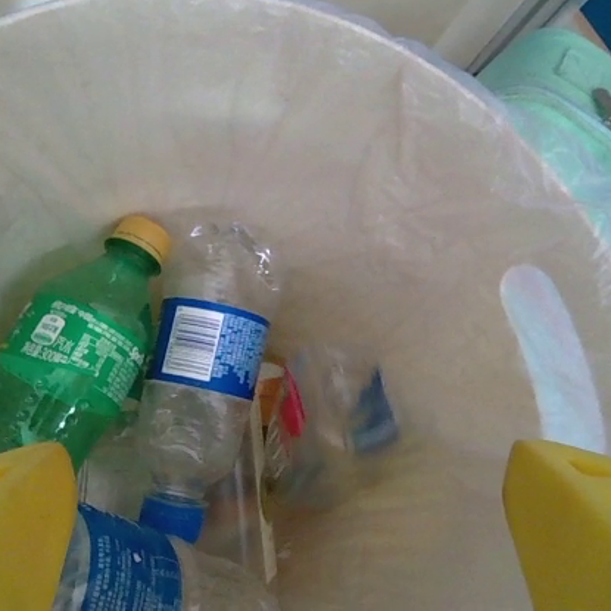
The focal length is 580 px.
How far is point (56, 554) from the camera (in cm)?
8.9
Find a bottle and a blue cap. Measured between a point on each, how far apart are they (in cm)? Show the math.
Bottle: pixel (64, 371), depth ~ 24.4 cm
Blue cap: pixel (171, 516), depth ~ 26.4 cm
Offset in the image plane ~ 8.2 cm
Depth offset = 26.4 - 24.4 = 2.0 cm
Straight-line distance = sqrt(offset in the image plane**2 + depth offset**2) = sqrt(8.2**2 + 2.0**2) = 8.4 cm
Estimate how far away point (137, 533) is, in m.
0.218
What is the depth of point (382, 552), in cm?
29.0
